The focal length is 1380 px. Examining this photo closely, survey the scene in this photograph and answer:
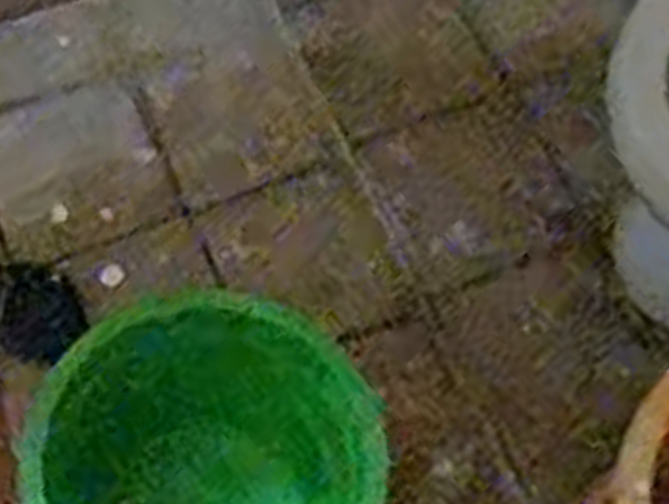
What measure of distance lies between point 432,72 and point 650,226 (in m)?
0.311

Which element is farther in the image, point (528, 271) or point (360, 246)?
point (360, 246)

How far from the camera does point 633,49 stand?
1205mm

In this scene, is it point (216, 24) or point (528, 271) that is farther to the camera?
point (216, 24)

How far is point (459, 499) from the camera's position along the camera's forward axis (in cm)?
136.8

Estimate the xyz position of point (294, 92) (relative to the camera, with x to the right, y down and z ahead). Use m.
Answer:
(-0.044, -0.177, 1.517)

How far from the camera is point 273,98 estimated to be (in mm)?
1535

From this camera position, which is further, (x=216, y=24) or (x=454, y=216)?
(x=216, y=24)

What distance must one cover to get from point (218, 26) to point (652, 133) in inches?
23.30

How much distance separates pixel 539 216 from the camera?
4.288ft

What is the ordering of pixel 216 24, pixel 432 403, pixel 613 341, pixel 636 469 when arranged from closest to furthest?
1. pixel 636 469
2. pixel 613 341
3. pixel 432 403
4. pixel 216 24

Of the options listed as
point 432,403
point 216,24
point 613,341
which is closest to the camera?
point 613,341

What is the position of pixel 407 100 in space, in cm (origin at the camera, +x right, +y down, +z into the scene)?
(7.5, -15.7, 142.4)

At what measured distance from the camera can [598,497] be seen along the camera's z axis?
3.589ft

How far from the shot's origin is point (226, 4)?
155.6cm

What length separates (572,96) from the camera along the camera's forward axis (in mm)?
1265

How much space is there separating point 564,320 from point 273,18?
48.7 cm

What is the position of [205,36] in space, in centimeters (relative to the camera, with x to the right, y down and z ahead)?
(-15.0, -25.0, 158.1)

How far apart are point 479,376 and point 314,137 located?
0.327 metres

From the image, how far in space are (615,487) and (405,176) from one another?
0.446 metres

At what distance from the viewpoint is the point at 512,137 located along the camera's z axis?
1.324 meters

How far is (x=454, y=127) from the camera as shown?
1.380 m

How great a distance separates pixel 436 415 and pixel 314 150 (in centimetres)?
32.0
